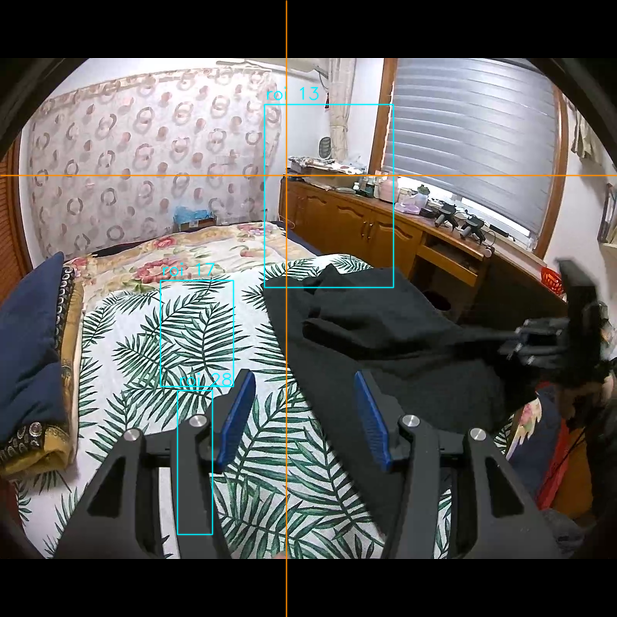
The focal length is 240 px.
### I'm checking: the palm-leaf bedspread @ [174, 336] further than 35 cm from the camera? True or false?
False.

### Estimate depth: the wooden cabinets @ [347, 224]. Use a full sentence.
The wooden cabinets @ [347, 224] appears at a camera distance of 159.1 cm.

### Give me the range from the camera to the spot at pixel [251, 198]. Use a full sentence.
From the viewpoint of this photo, the spot at pixel [251, 198] is 194.6 cm away.

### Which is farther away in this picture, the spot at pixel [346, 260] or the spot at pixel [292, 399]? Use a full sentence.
Of the spot at pixel [346, 260] and the spot at pixel [292, 399], the one with the larger depth is the spot at pixel [346, 260].

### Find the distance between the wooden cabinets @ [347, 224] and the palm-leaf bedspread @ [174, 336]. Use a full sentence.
Taking depth into account, the wooden cabinets @ [347, 224] and the palm-leaf bedspread @ [174, 336] are 155.7 cm apart.

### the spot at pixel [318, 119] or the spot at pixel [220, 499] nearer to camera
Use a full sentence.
Between the spot at pixel [318, 119] and the spot at pixel [220, 499], the one more in the foreground is the spot at pixel [220, 499].

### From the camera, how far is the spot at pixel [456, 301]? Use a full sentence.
The distance between the lens and the spot at pixel [456, 301] is 141.0 cm.

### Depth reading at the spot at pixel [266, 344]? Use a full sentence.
The range from the camera to the spot at pixel [266, 344] is 27.6 cm.

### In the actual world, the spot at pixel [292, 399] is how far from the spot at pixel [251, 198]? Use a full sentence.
The spot at pixel [251, 198] lies at a distance from the spot at pixel [292, 399] of about 212.3 cm.

